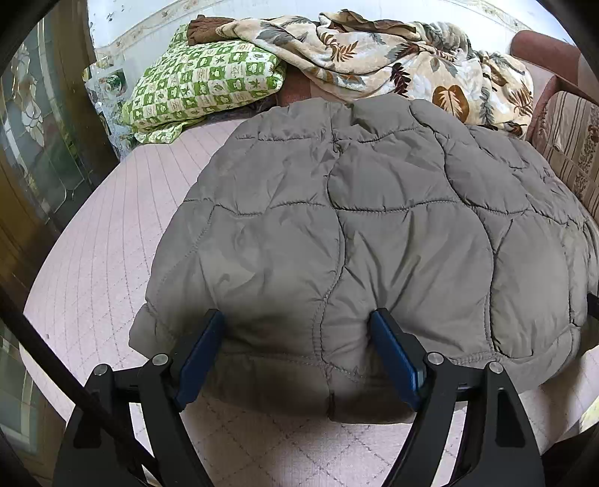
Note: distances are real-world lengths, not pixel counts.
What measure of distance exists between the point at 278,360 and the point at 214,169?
0.18m

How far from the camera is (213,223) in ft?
0.48

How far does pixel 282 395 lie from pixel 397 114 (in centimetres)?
24.2

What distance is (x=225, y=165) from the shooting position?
0.637 feet

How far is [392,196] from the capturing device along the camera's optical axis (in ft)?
0.41

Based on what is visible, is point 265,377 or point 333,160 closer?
point 265,377

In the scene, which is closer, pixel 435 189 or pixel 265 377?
pixel 265 377

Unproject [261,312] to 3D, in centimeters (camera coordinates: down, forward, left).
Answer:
(3.0, 10.6, 1.7)

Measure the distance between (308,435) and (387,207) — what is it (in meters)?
0.16

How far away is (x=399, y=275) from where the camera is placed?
3.95 inches

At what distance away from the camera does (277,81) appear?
447 millimetres

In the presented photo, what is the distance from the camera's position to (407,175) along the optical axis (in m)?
0.13

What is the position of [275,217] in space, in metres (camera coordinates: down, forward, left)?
(-0.020, 0.138, 0.014)

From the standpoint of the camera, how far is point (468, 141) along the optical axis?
6.31 inches

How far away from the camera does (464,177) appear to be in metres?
0.12

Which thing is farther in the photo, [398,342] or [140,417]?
[140,417]

